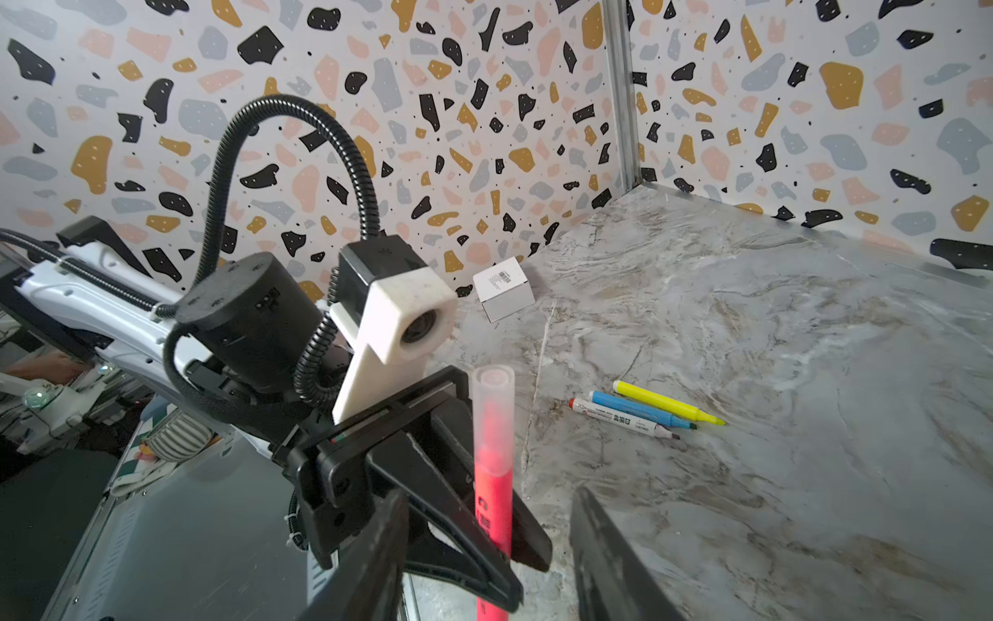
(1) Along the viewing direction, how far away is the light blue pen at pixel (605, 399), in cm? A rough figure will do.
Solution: 44 cm.
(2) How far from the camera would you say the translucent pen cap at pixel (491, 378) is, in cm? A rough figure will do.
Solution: 12 cm.
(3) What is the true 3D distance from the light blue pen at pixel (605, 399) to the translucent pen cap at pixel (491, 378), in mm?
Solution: 365 mm.
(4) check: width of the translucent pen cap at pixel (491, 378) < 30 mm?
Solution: Yes.
